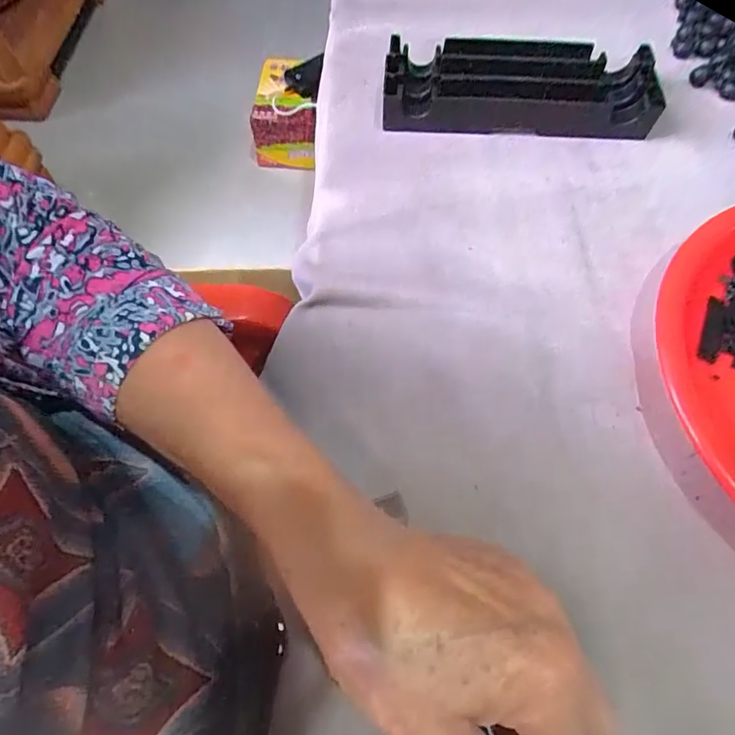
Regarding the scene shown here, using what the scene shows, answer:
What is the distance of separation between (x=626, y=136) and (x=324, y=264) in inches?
10.03

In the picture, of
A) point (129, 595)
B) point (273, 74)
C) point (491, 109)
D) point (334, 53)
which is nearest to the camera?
point (129, 595)

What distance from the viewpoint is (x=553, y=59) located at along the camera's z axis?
372 millimetres

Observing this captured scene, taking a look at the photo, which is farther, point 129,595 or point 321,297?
point 321,297

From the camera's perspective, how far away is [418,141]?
37.7 centimetres

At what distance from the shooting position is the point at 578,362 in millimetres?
282

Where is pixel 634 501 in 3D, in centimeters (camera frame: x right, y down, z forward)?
(13.5, 6.8, 25.1)

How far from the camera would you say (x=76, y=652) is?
191 millimetres

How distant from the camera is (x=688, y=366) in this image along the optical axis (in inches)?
11.00

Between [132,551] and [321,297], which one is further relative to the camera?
[321,297]

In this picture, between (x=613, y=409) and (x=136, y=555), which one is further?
(x=613, y=409)

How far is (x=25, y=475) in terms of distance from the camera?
0.638ft

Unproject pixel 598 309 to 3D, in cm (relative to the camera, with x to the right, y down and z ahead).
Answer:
(14.1, -3.6, 30.4)

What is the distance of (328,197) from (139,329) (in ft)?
0.60

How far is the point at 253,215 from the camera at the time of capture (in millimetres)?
1340

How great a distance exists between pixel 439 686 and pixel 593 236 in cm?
28.7

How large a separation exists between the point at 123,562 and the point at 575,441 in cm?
23.0

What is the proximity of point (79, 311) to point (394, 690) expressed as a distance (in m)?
0.19

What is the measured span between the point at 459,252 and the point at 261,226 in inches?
45.20

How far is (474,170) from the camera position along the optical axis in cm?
35.8

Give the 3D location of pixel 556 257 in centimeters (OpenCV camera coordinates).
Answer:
(12.4, -7.2, 32.5)

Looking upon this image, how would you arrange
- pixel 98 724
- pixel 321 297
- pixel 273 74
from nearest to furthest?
pixel 98 724 → pixel 321 297 → pixel 273 74

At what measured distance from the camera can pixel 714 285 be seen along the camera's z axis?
0.986 feet
